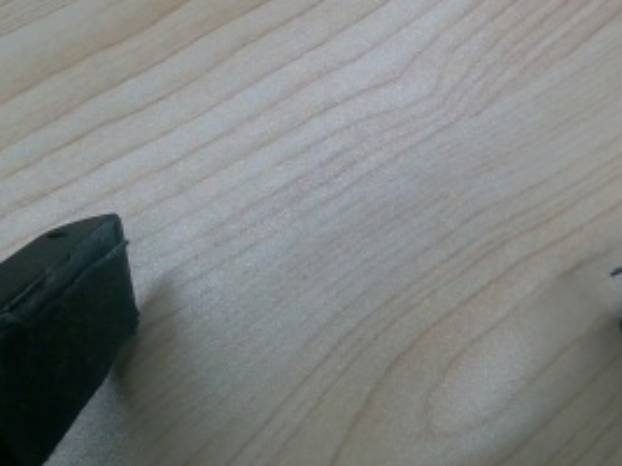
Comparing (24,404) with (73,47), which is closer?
(24,404)

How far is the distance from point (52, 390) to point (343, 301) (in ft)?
0.17

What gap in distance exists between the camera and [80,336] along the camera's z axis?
73 mm

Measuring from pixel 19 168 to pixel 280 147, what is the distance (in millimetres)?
57

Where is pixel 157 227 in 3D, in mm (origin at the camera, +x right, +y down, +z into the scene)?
(-32, -1, 107)

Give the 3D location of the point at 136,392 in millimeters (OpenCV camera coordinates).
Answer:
(-32, 29, 94)

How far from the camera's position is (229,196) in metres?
0.11

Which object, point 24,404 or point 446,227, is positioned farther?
point 446,227

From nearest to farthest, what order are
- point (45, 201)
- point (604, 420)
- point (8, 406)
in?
point (8, 406)
point (604, 420)
point (45, 201)

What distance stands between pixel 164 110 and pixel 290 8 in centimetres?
4.3

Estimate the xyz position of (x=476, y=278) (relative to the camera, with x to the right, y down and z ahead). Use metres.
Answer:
(0.033, 0.009, 0.099)

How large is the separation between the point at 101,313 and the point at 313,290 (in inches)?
1.54

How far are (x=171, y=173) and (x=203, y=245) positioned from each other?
19 millimetres

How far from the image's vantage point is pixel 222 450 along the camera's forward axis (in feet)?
0.29

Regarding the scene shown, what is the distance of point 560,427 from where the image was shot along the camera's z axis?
87mm

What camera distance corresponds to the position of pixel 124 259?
0.09m

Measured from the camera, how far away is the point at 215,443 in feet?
0.29

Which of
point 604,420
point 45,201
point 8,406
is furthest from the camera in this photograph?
point 45,201

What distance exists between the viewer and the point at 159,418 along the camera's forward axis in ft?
0.30

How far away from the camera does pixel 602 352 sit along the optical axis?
92 mm

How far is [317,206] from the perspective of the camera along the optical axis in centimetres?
10.8

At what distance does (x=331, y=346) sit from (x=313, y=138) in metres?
0.05

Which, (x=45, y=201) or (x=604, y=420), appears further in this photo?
(x=45, y=201)
